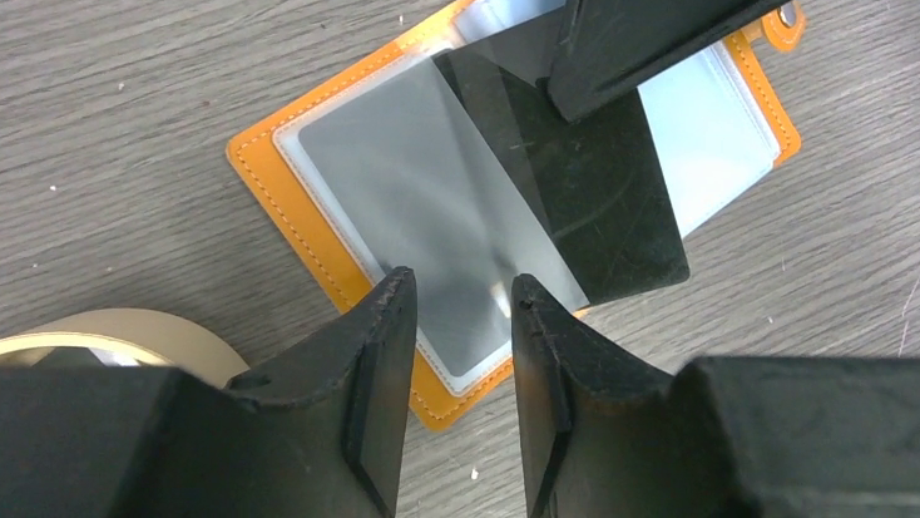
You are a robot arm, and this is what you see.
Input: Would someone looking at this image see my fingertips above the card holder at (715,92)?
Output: No.
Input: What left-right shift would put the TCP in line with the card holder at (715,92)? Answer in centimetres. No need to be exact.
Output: My estimate is 8 cm right.
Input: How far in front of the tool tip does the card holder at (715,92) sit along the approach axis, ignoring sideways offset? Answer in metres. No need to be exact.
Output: Roughly 0.06 m.
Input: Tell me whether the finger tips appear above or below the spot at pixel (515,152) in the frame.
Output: The finger tips appear below the spot at pixel (515,152) in the frame.
